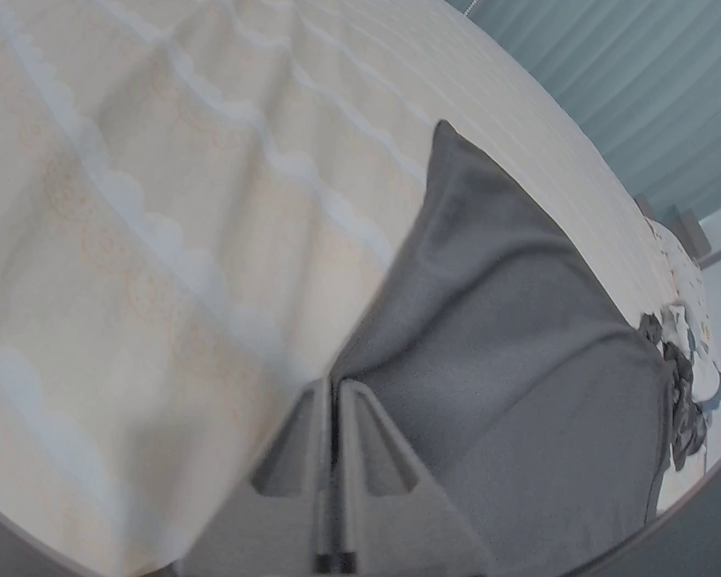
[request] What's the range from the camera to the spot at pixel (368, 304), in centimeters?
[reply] Estimated at 13.4cm.
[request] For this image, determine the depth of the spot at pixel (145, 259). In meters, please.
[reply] I'd estimate 0.091m.
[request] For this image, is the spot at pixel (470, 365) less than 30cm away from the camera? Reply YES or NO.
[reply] YES.
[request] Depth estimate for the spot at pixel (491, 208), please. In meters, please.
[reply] 0.204m, roughly.
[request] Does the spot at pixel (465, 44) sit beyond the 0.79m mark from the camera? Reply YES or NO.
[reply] NO.
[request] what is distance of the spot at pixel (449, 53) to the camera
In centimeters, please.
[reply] The spot at pixel (449, 53) sits about 36.2cm away.
